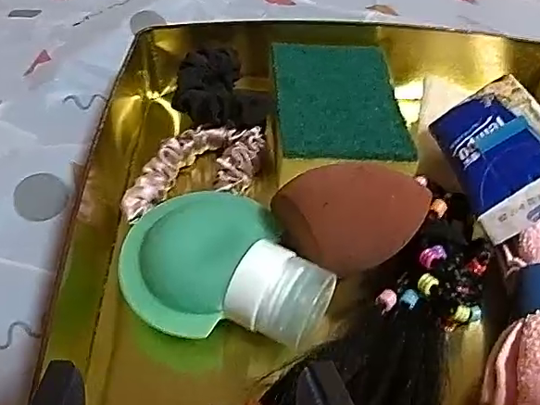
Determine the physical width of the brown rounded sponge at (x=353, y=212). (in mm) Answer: about 55 mm
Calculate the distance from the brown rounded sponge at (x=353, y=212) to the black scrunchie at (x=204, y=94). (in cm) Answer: about 11.5 cm
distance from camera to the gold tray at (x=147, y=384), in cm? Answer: about 22.2 cm
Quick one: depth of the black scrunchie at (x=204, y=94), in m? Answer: about 0.296 m
